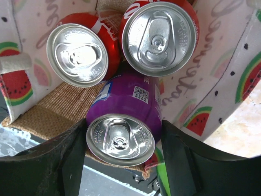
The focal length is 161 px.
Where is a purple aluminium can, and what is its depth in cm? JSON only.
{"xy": [124, 110], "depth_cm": 11.4}
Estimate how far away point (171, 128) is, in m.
0.118
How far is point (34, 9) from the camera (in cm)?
12.3
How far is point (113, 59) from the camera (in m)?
0.136
